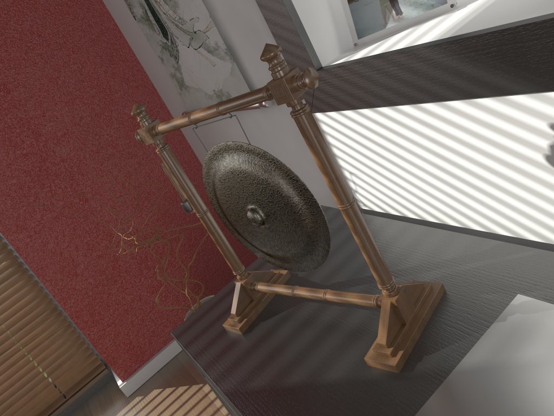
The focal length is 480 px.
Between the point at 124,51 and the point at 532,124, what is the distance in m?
1.69

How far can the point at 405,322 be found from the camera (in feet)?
2.52

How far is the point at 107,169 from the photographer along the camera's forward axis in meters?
2.01

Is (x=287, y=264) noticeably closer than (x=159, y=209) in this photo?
Yes

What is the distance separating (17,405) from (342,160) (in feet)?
6.08

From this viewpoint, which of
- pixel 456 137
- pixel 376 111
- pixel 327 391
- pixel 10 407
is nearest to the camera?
pixel 327 391

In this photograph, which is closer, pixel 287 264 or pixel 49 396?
pixel 287 264

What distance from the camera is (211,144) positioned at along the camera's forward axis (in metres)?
1.94

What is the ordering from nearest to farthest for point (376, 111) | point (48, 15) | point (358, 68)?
point (358, 68)
point (376, 111)
point (48, 15)

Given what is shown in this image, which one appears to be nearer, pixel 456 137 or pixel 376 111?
pixel 456 137

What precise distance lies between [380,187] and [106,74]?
1.33m

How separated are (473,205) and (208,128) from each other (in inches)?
45.5

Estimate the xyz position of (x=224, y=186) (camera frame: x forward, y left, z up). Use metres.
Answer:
(0.85, 0.09, 0.04)

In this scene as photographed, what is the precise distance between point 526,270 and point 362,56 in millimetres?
488

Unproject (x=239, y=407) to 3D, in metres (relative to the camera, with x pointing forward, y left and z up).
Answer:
(0.83, 0.07, -0.35)

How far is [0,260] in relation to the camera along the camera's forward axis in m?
2.01

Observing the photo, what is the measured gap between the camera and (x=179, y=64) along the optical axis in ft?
5.36

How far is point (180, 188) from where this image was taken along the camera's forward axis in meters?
0.96

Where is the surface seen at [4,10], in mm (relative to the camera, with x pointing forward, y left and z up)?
(1762, 1000, 726)

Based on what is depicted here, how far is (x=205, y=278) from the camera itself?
7.50ft

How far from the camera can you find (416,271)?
90cm

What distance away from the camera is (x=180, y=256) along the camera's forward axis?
2.21 metres

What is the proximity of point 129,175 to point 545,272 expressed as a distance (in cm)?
170
